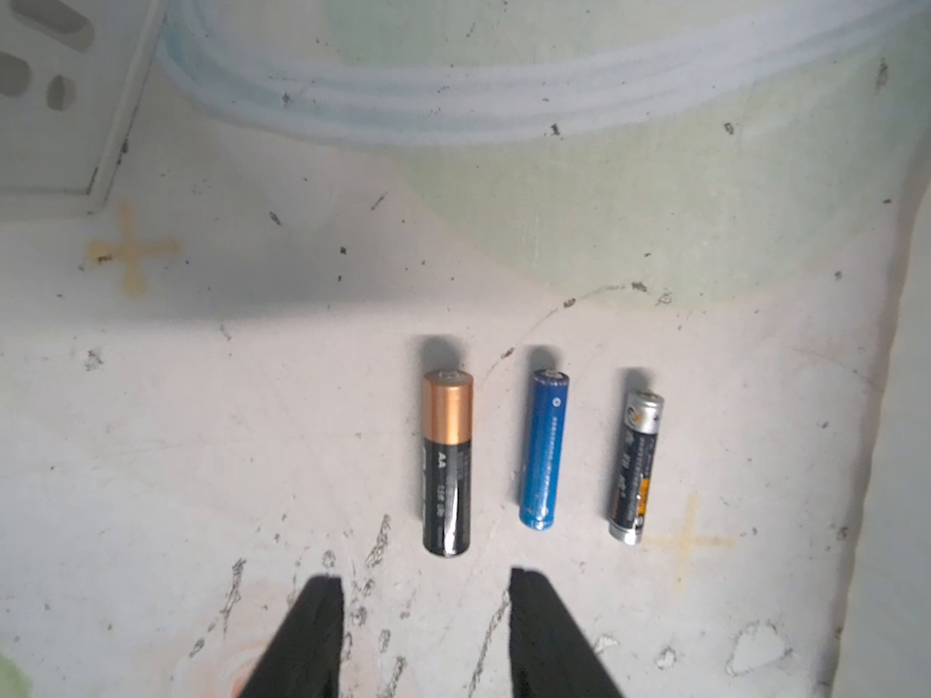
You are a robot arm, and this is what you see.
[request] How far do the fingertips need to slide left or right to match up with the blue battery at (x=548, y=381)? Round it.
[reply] right 0.03 metres
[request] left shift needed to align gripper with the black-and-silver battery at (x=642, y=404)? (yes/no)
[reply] no
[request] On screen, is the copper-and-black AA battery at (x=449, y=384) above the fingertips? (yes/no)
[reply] yes
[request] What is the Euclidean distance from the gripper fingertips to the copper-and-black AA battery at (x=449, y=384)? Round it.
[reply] 0.05 metres
